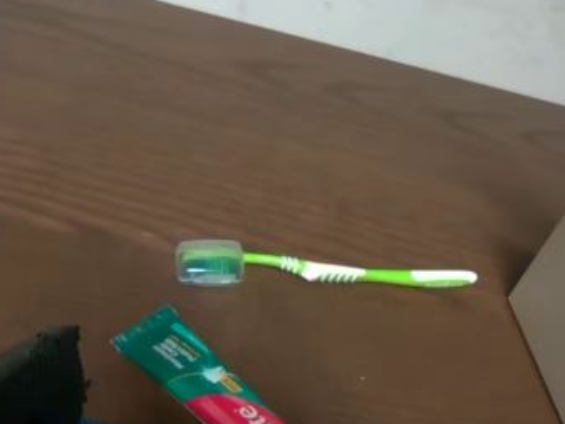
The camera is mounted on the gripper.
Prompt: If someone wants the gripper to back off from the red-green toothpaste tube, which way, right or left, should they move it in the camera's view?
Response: right

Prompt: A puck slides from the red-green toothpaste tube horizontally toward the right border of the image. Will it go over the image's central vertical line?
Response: yes

